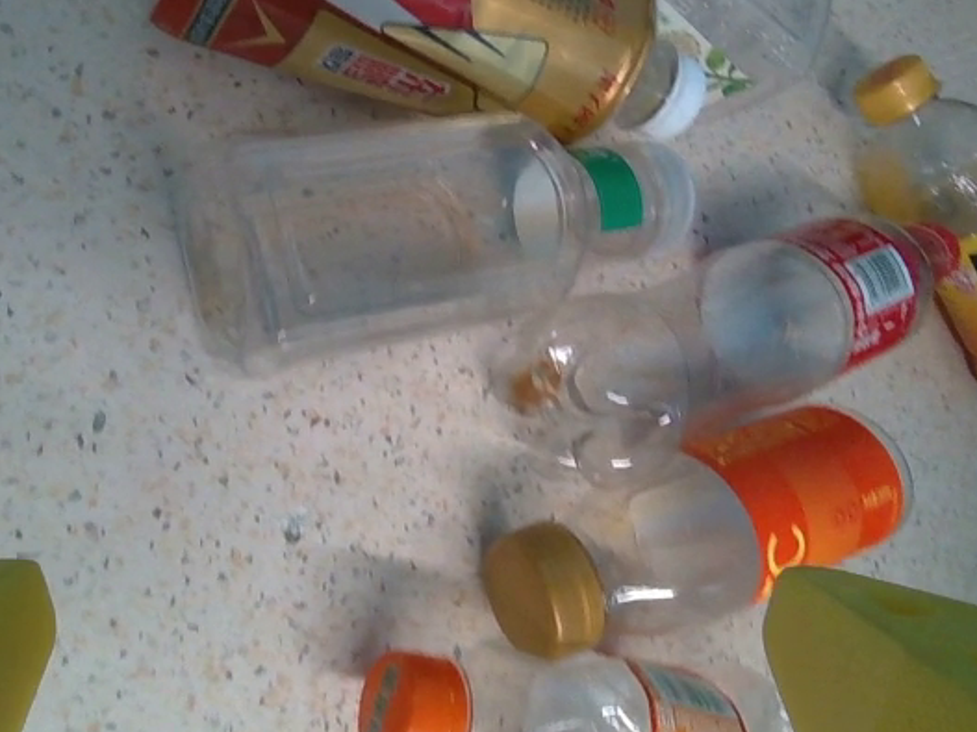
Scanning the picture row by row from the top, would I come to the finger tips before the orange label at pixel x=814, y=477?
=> No.
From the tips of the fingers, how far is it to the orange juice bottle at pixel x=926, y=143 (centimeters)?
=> Distance is 36.8 centimeters.
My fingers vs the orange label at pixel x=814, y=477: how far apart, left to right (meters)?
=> 0.138 meters right or so.
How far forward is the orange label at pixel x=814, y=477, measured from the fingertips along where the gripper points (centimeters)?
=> I'd say 12.9 centimeters.
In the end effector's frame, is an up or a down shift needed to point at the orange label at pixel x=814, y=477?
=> It's down.
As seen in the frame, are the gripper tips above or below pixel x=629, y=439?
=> The gripper tips appear below pixel x=629, y=439 in the frame.
